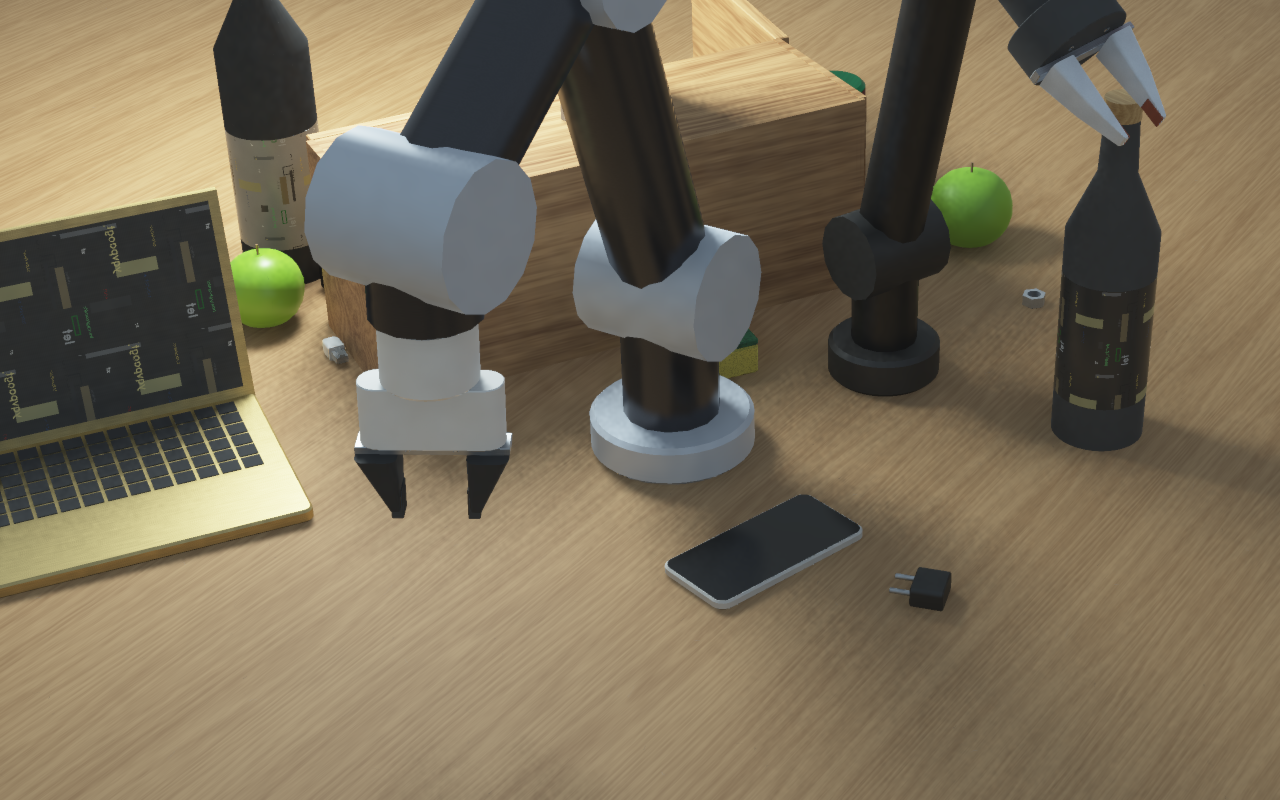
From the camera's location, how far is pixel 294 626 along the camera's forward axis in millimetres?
1644

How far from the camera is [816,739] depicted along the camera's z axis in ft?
4.96

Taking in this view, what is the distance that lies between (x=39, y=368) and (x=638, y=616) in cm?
57.9

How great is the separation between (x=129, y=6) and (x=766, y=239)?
1155 millimetres

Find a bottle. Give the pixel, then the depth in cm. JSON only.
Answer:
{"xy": [1107, 298], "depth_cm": 173.8}

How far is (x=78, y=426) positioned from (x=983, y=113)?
1070 millimetres

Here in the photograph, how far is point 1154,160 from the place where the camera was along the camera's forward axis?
228.9 centimetres

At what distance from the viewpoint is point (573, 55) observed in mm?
1495

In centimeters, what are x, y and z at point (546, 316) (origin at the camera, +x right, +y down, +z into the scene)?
(-8.3, -7.4, 194.1)

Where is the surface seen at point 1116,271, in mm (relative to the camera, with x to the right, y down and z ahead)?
(377, -102, 1725)

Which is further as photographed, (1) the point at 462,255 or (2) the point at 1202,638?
(2) the point at 1202,638

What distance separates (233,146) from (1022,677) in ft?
3.05

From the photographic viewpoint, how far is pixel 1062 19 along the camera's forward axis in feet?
5.06

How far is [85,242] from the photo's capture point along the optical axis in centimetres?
183.1

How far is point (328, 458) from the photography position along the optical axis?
1.85 metres

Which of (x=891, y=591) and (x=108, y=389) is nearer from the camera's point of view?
(x=891, y=591)

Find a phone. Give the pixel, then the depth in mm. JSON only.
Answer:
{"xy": [762, 551], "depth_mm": 1691}

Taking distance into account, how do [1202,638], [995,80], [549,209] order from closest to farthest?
1. [1202,638]
2. [549,209]
3. [995,80]

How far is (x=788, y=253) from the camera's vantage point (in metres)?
2.03
